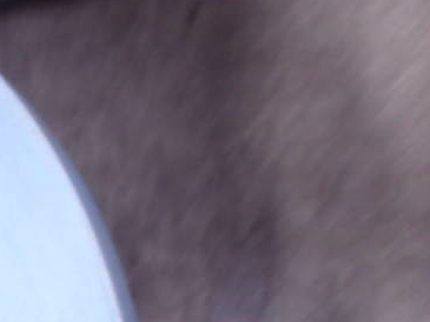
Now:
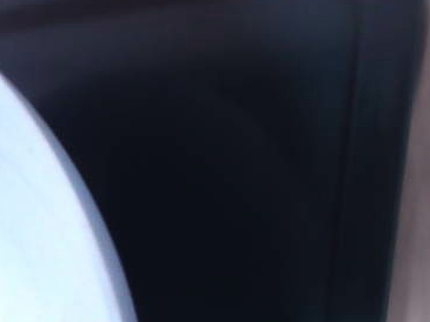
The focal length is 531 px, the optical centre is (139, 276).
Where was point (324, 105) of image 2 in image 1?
out of view
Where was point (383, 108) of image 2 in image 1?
out of view
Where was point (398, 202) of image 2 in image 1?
out of view
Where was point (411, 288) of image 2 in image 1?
out of view
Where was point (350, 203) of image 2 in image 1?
out of view
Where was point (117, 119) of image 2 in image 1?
out of view
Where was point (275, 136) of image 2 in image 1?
out of view
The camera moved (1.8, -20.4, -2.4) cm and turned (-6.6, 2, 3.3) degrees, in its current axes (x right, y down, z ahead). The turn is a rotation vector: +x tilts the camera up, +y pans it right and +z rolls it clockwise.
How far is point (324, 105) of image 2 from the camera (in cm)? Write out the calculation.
Match in image 1: out of view, so can't triangulate
Estimated depth ≈ 12.8 cm
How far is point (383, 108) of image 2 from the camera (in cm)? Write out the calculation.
Match in image 1: out of view, so can't triangulate
Estimated depth ≈ 11.8 cm
